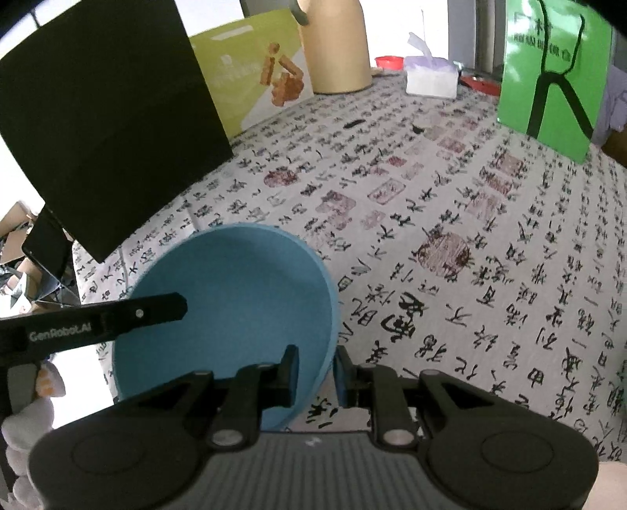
<question>Please identify which of the black paper bag at pixel (106, 129) and the yellow-green bag at pixel (250, 74) is nearest the camera.</question>
<answer>The black paper bag.</answer>
<question>Guess how far the tissue box at pixel (431, 78) is from the lens. Measure in cm.</question>
<answer>About 42.7 cm.</answer>
<question>Depth reading at the tan jug at pixel (337, 47)? Measure in cm.</question>
<answer>About 42.5 cm.</answer>
